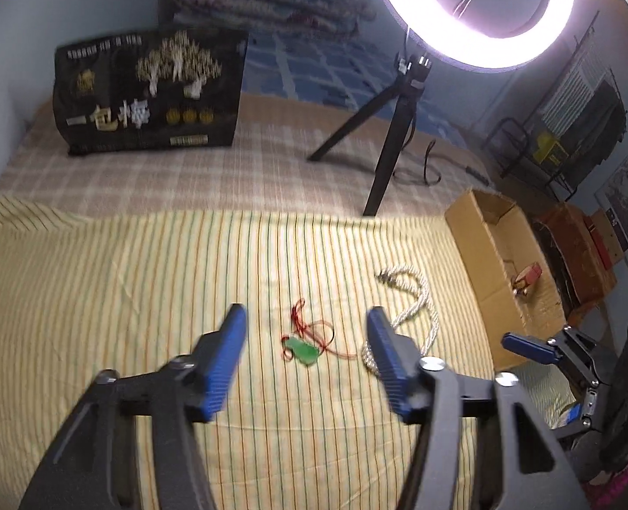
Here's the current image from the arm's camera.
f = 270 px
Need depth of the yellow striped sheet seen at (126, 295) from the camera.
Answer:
Roughly 185 mm
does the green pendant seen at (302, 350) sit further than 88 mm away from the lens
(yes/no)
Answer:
Yes
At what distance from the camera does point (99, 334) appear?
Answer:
Roughly 160 mm
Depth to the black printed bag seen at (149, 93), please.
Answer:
Roughly 216 mm
